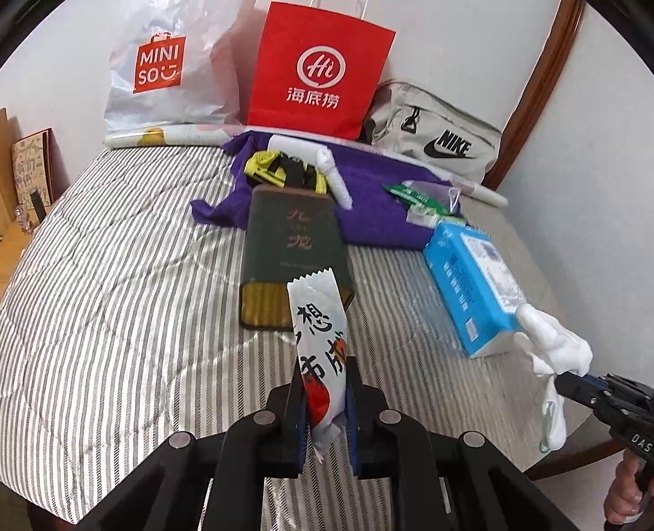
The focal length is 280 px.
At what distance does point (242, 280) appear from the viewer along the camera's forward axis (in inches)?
6.75

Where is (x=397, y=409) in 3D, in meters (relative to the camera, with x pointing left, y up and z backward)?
(-0.059, -0.116, -0.197)

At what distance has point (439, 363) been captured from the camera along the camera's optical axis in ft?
0.784

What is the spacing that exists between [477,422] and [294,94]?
0.556m

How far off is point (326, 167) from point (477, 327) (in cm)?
24.1

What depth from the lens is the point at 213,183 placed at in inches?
13.24

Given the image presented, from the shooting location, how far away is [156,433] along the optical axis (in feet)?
0.442

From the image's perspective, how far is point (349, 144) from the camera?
1.490 feet

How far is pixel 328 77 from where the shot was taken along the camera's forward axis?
0.415m

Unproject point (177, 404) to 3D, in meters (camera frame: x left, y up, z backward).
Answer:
(0.107, -0.096, -0.154)

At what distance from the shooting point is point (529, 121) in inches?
22.43

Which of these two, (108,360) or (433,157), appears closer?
(108,360)

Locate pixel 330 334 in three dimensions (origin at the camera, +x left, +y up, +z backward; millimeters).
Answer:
(-1, -26, -101)

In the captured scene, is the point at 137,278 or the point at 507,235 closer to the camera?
the point at 137,278

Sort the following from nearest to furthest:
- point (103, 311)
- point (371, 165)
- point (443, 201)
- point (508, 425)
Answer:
1. point (103, 311)
2. point (508, 425)
3. point (443, 201)
4. point (371, 165)

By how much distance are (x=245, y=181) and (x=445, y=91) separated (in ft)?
1.965

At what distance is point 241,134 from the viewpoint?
37.4 cm

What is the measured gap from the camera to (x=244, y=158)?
0.331 metres

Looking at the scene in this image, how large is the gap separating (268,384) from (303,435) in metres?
0.129

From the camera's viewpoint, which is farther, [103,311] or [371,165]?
[371,165]

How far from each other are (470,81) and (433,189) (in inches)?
16.77

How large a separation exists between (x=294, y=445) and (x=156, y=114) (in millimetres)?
494

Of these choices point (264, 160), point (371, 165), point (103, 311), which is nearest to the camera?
point (103, 311)
